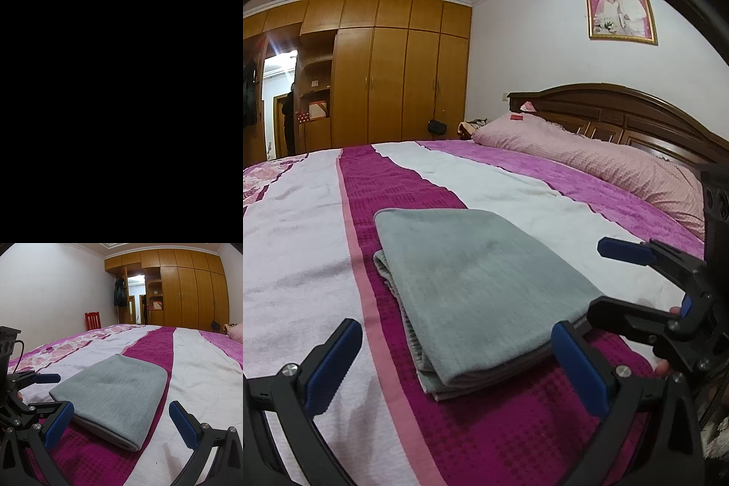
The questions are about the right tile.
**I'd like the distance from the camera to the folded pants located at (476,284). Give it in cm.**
Around 14.9 centimetres.

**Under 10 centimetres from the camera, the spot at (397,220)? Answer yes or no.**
No.

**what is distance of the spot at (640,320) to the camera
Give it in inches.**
Around 3.3 inches.

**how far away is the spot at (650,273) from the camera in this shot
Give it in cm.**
Around 27.5 centimetres.

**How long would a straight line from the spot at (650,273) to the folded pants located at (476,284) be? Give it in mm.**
Around 282 millimetres.

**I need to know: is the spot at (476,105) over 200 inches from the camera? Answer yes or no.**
No.

